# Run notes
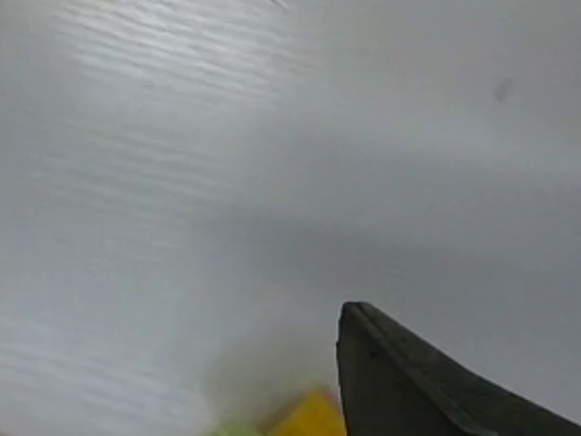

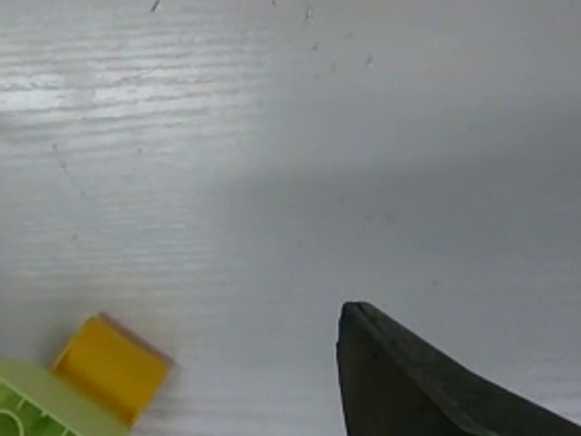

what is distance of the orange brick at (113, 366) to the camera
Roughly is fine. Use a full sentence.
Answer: The orange brick at (113, 366) appears at a camera distance of 261 millimetres.
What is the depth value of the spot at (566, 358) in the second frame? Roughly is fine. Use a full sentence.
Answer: Looking through the camera, the spot at (566, 358) in the second frame is about 263 millimetres away.
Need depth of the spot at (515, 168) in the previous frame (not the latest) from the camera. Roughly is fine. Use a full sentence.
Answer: The image puts the spot at (515, 168) in the previous frame (not the latest) at a depth of 246 millimetres.
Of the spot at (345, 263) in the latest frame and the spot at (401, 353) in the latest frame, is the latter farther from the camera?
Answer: Nope
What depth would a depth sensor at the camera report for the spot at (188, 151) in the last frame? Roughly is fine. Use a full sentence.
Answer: The spot at (188, 151) in the last frame appears at a camera distance of 262 millimetres.
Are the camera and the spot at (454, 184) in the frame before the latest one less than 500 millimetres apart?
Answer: Yep
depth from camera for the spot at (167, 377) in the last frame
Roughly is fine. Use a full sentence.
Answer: From where the picture was taken, the spot at (167, 377) in the last frame is about 276 millimetres away.
